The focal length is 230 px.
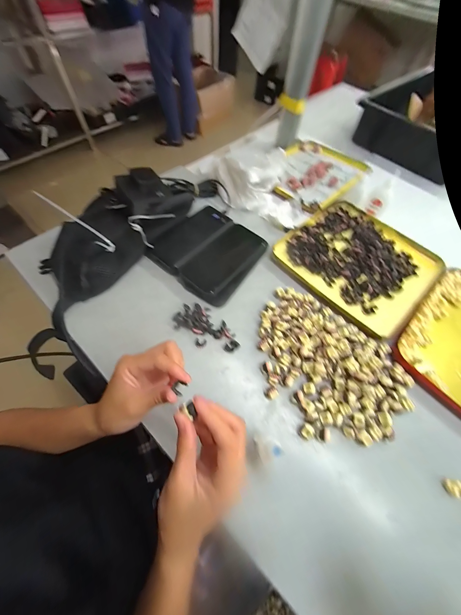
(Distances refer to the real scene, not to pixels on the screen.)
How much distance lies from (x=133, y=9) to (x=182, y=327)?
94.77 inches

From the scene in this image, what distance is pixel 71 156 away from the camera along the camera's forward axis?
6.383 feet

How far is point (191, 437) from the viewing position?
0.667 feet

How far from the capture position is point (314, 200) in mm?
492

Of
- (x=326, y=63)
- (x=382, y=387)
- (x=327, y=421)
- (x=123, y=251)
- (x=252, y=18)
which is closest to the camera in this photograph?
(x=327, y=421)

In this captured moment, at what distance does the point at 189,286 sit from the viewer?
0.367 meters

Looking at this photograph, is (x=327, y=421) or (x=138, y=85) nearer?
(x=327, y=421)

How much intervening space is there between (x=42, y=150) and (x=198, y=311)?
7.214 ft

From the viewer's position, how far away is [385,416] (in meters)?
0.292

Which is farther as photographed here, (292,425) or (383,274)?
(383,274)

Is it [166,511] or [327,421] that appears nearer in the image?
[166,511]

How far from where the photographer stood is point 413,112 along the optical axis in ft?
1.871

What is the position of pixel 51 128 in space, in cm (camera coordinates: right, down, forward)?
(-135.8, -135.4, 173.9)

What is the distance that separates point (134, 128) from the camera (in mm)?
1988

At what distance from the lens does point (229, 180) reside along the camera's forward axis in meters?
0.477

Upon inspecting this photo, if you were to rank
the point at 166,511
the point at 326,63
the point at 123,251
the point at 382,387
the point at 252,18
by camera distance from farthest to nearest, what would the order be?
the point at 326,63 > the point at 252,18 > the point at 123,251 > the point at 382,387 > the point at 166,511

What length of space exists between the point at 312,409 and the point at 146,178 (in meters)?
0.439

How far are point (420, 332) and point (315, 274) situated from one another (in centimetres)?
17.6

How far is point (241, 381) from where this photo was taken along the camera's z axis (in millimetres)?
315

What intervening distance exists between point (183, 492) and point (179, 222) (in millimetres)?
391

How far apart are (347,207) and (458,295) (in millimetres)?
260

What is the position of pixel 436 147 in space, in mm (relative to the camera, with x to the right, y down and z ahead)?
(500, -389, 558)

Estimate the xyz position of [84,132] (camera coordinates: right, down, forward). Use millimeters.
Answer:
(-1177, -1409, 1856)
